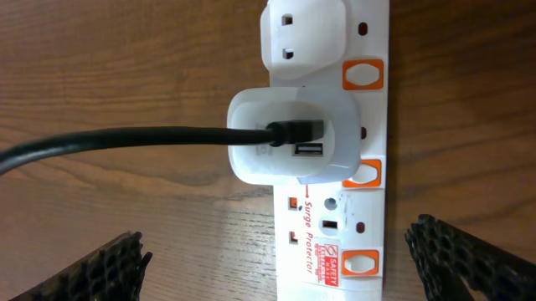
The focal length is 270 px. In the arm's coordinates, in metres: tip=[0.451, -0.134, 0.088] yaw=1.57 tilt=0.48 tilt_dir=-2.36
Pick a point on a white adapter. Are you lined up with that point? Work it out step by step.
White adapter: at (319, 161)
Where the gripper would land: (307, 197)
Gap right in the picture: about 0.012 m
Gap up in the picture: about 0.026 m
Picture right, in the arm's axes = (cos(yaw), sin(yaw)) = (cos(1.57), sin(1.57)) = (0.001, 1.000)
Picture up, in the arm's axes = (-sin(yaw), cos(yaw)) = (-1.000, 0.001)
Move = gap right * picture right + gap up * picture up = 0.012 * (0.001, 1.000) + 0.026 * (-1.000, 0.001) = (-0.026, 0.012) m
New position = tip + move = (0.451, -0.134) + (-0.026, 0.012) = (0.425, -0.122) m
Length of the move = sqrt((-0.026)^2 + 0.012^2) = 0.029 m
Lined up (within 0.02 m)? 0.029 >= 0.02, so no
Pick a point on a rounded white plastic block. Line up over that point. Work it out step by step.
Rounded white plastic block: at (302, 23)
Where the gripper would land: (307, 197)
Gap right in the picture: about -0.003 m
Gap up in the picture: about 0.098 m
Picture right, in the arm's axes = (cos(yaw), sin(yaw)) = (cos(1.57), sin(1.57)) = (0.001, 1.000)
Picture up, in the arm's axes = (-sin(yaw), cos(yaw)) = (-1.000, 0.001)
Move = gap right * picture right + gap up * picture up = -0.003 * (0.001, 1.000) + 0.098 * (-1.000, 0.001) = (-0.098, -0.003) m
New position = tip + move = (0.451, -0.134) + (-0.098, -0.003) = (0.353, -0.137) m
Length of the move = sqrt((-0.098)^2 + (-0.003)^2) = 0.098 m
Already lined up (within 0.02 m)? 0.098 >= 0.02, so no
